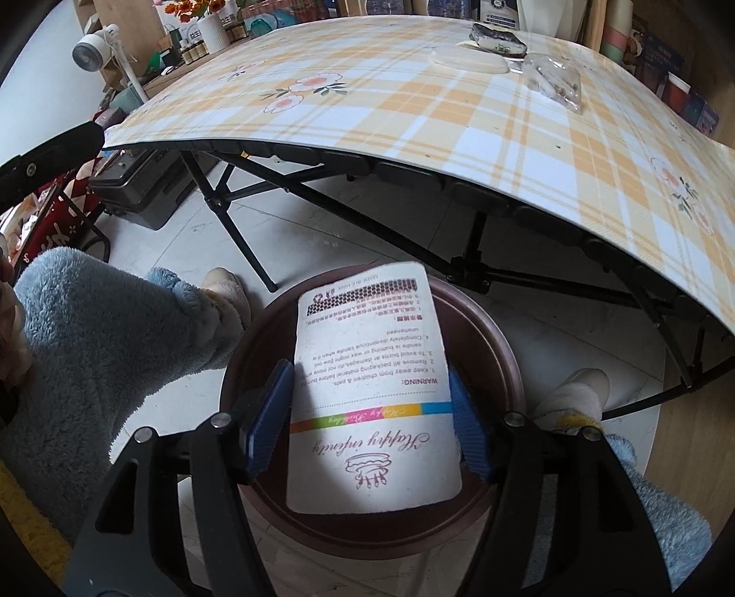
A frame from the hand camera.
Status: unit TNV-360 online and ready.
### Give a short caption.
Tidying up beside a checkered table

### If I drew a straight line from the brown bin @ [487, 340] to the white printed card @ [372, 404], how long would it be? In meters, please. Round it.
0.17

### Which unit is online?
TNV-360

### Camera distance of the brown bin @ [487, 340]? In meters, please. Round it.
0.23

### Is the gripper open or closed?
Partly open, closed around an object

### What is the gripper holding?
A white printed card

